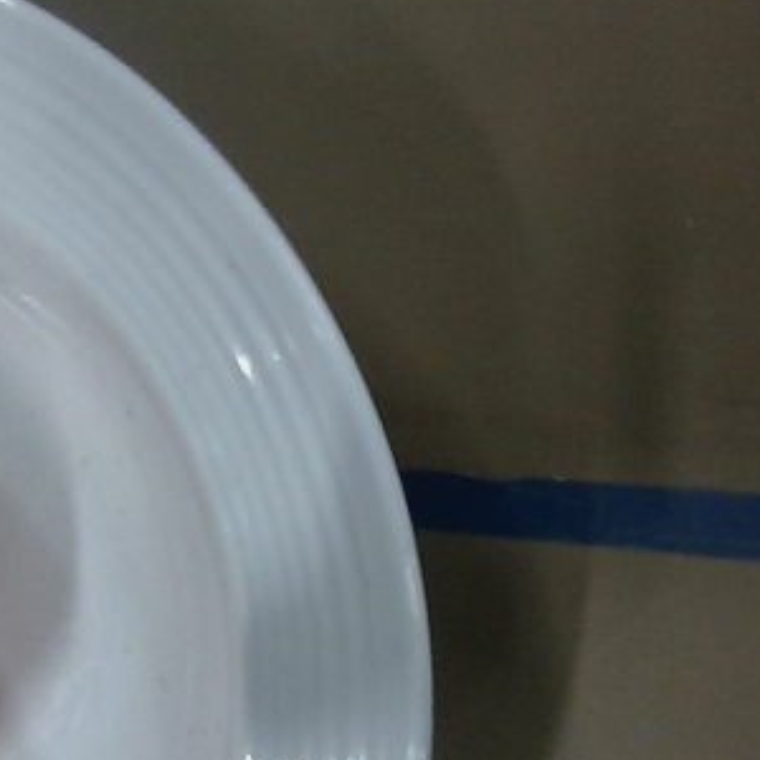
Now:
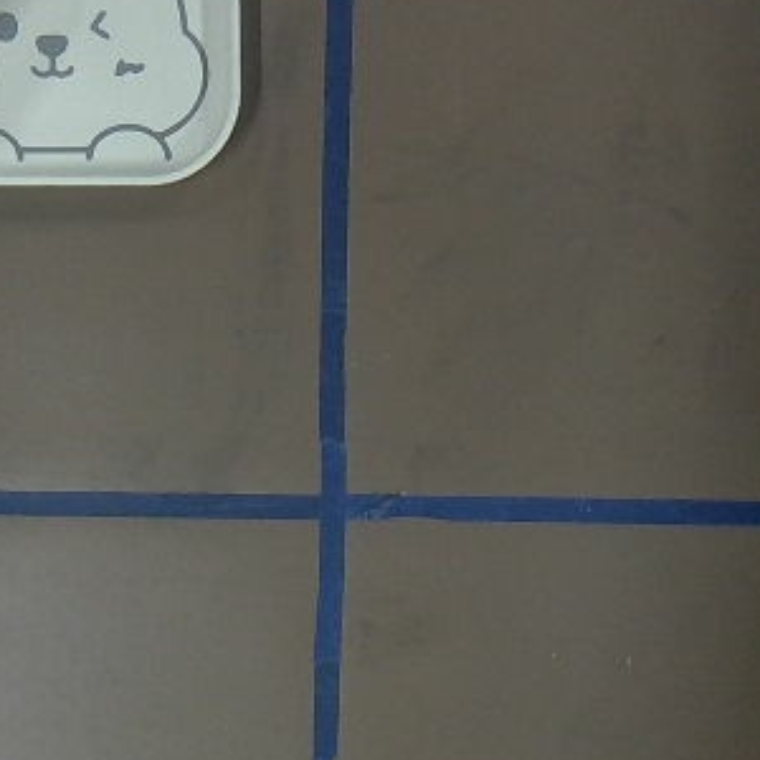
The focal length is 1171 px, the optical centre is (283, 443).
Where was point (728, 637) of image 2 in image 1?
out of view
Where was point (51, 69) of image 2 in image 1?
out of view
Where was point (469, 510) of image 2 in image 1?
out of view
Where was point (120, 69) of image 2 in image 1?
out of view
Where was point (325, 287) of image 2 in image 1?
out of view
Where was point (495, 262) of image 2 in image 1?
out of view
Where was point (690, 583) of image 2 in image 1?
out of view
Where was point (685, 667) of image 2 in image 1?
out of view
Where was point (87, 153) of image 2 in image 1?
out of view
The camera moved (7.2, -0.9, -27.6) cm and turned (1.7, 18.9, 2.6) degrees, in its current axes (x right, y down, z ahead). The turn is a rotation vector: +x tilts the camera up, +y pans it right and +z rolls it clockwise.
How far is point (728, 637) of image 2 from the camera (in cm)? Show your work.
In image 1: out of view, so can't triangulate
Estimated depth ≈ 45.8 cm
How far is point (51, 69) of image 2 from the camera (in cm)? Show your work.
In image 1: out of view, so can't triangulate
Estimated depth ≈ 43.7 cm
